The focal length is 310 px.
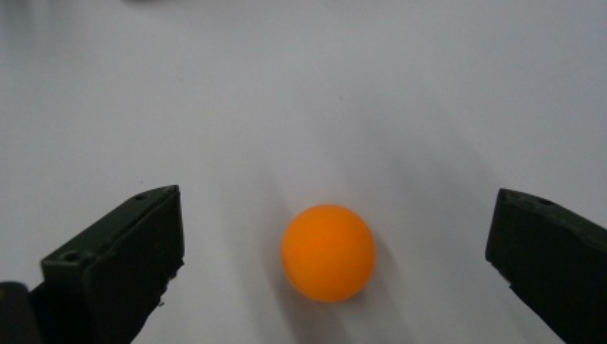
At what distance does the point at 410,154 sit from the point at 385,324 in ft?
0.289

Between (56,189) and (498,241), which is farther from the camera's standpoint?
(56,189)

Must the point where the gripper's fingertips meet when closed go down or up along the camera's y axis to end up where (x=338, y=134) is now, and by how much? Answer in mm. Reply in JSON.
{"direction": "up", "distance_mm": 28}

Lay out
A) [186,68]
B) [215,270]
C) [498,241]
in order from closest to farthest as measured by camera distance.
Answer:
1. [498,241]
2. [215,270]
3. [186,68]

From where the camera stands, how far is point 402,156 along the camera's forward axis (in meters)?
0.172

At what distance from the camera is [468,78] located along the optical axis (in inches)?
7.66

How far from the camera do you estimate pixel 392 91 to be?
0.192m

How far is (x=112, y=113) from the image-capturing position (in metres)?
0.192

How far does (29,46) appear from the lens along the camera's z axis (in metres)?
0.221

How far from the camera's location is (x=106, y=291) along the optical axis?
0.052 m

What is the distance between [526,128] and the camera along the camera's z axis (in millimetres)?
177

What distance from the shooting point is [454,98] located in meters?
0.188

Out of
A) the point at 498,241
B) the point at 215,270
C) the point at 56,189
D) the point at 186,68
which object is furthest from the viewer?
the point at 186,68

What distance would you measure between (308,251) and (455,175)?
0.097 metres

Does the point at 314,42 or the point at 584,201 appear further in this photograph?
the point at 314,42

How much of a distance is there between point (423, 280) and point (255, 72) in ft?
0.510

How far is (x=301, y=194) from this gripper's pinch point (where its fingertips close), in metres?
0.053

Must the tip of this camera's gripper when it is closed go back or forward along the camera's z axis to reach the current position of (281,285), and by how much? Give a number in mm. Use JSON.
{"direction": "forward", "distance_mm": 33}

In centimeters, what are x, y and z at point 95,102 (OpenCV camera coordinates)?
(-13.2, -4.4, 19.7)

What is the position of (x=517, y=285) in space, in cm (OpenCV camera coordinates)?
(5.4, 2.9, 7.8)

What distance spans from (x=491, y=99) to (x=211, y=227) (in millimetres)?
178

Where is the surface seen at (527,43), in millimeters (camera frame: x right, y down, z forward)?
(149, -85, 205)

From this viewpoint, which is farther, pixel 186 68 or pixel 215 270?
pixel 186 68

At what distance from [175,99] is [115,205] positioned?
0.073m

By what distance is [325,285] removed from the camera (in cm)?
12.0

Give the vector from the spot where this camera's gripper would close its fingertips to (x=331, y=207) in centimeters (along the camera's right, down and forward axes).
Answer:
(0.3, 0.8, 1.9)

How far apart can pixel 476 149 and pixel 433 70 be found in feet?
0.195
